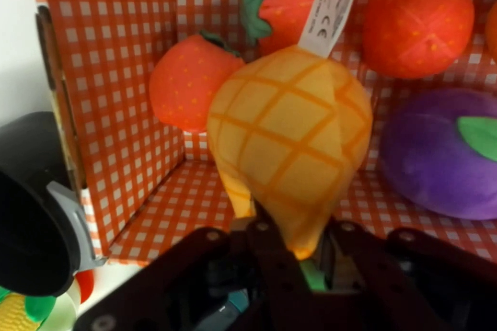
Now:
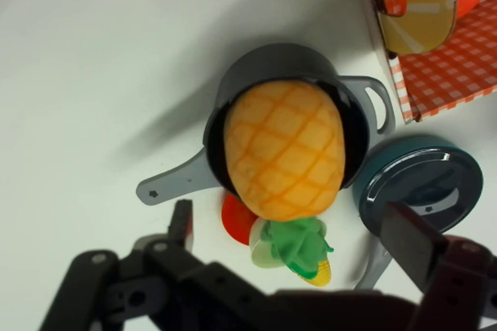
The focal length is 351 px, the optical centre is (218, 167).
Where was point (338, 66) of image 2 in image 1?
hidden
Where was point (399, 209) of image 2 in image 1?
on the gripper
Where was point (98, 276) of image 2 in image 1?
on the gripper
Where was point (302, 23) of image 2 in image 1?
hidden
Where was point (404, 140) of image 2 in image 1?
hidden
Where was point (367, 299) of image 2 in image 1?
on the gripper
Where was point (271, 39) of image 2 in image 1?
hidden
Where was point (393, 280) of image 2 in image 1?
out of view
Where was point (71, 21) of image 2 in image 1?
out of view
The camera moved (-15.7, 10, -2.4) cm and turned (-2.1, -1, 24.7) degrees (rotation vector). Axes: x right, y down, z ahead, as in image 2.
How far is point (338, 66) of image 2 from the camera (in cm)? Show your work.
In image 1: hidden, so can't triangulate
Depth ≈ 30.7 cm
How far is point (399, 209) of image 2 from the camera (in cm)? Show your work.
In image 1: it moves with the camera, so can't triangulate
Depth ≈ 14.6 cm
